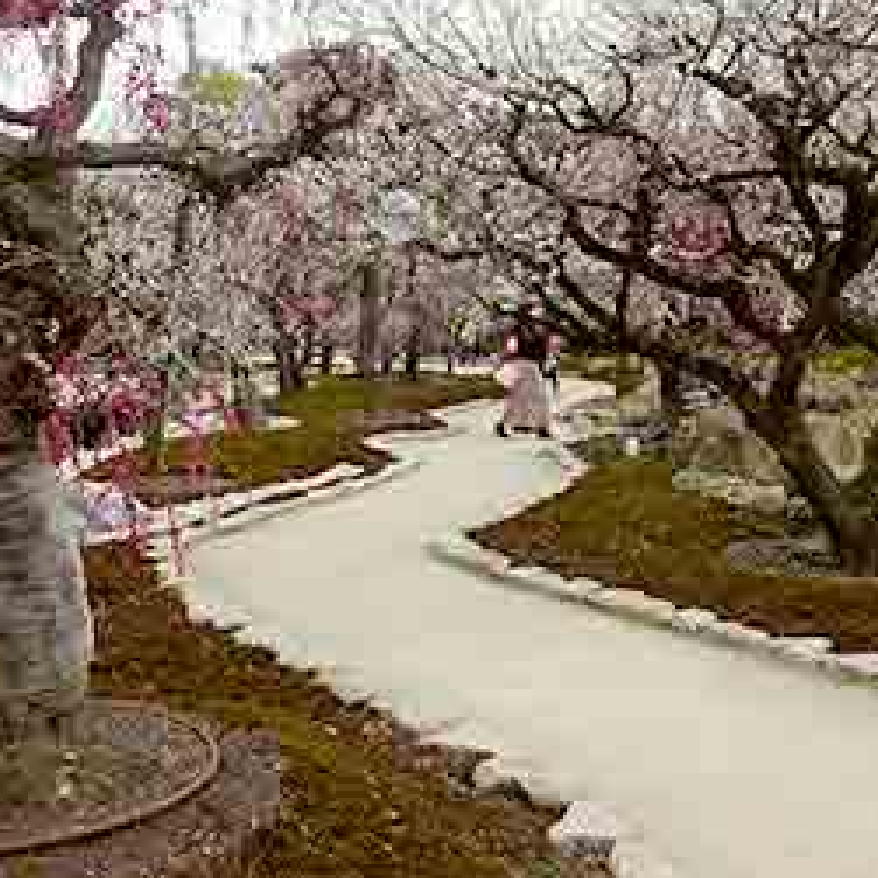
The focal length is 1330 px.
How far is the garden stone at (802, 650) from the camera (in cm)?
646.9
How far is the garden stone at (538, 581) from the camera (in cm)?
839.1
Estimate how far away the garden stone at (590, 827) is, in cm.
432.8
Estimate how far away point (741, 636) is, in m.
6.811
